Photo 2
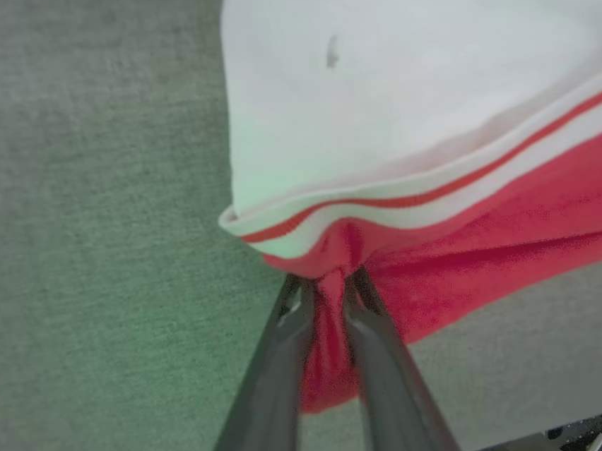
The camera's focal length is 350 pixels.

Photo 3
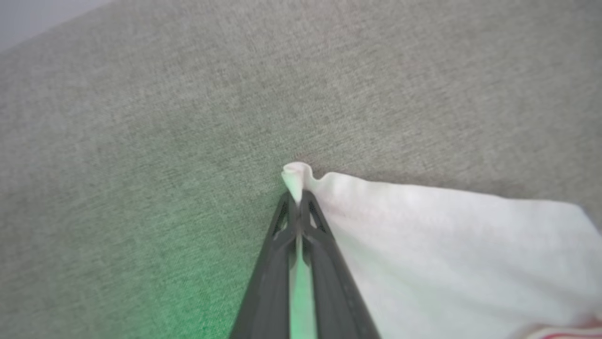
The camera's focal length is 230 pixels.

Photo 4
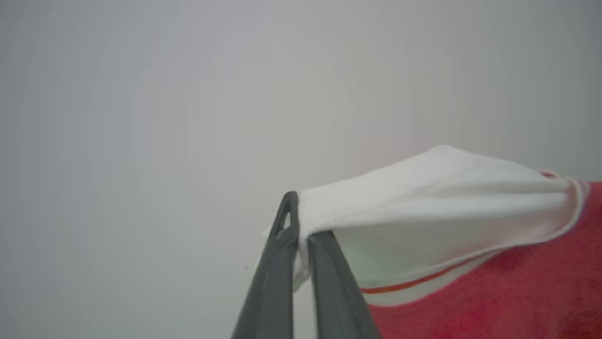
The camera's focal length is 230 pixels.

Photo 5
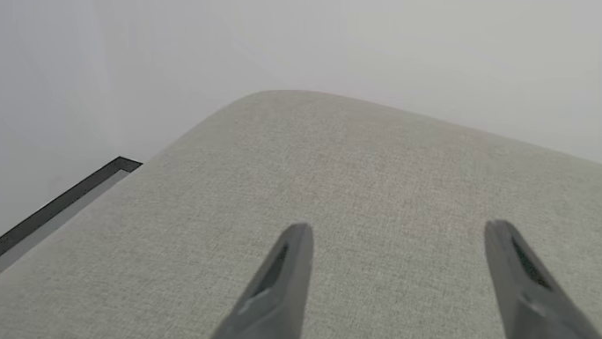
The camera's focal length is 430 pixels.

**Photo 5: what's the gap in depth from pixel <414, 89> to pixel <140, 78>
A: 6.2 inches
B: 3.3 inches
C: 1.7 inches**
A

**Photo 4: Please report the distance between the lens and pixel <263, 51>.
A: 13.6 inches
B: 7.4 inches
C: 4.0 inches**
A

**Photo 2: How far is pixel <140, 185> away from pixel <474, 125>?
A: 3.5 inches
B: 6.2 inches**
A

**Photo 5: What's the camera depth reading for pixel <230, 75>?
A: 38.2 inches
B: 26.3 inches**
B

